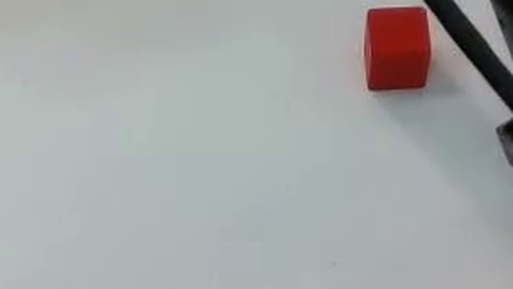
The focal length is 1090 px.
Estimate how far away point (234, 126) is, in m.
0.549
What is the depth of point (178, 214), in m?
0.522
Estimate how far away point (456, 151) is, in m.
0.529
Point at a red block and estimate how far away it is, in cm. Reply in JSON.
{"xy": [395, 49], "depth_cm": 53.0}
